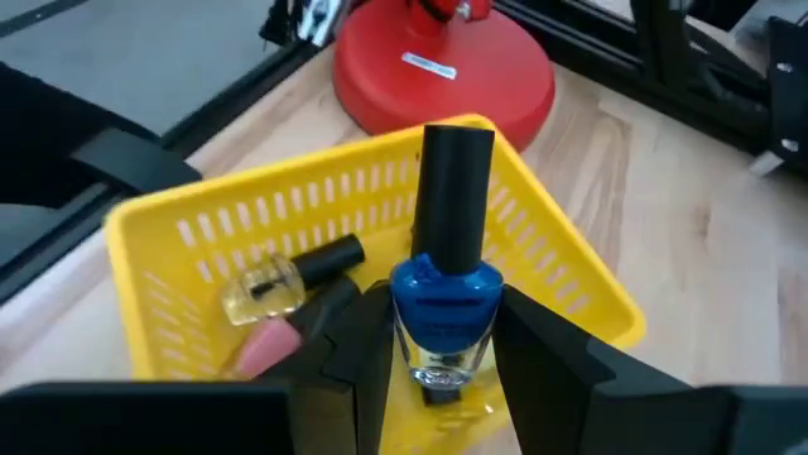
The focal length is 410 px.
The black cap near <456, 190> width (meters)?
approx. 0.016 m
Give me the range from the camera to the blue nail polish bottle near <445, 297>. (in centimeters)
approx. 9.0 cm
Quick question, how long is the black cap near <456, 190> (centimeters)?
approx. 3.2 cm
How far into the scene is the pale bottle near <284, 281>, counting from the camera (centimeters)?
approx. 17.2 cm
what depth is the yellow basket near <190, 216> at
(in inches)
approx. 5.8 in
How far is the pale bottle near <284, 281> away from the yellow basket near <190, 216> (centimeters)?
approx. 4.5 cm
